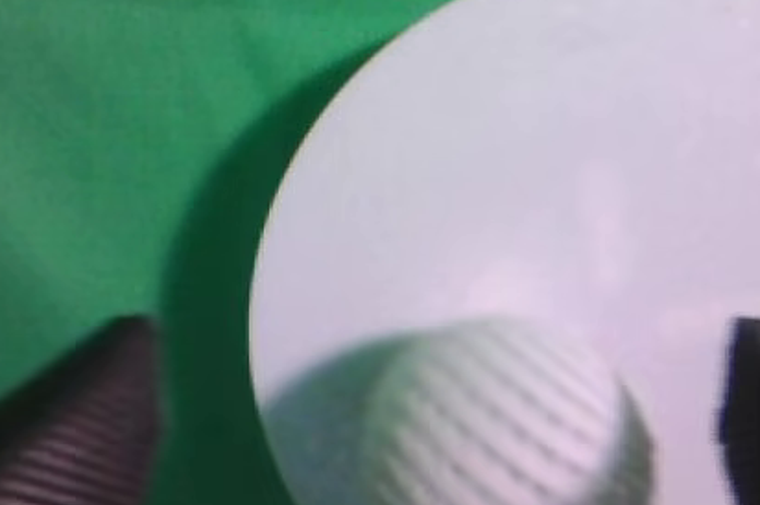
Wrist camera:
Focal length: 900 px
> which way from the round white plate at x=707, y=161 are the jaws in the image, right or left?
left
> On the screen, to get to the ball, which vertical direction does the round white plate at x=707, y=161 need to take?
down
> Is the ball to the right of the round white plate at x=707, y=161 or to the left of it, in the image?
left
> Does the round white plate at x=707, y=161 have to move farther from or closer to the camera to get to the ball?
closer
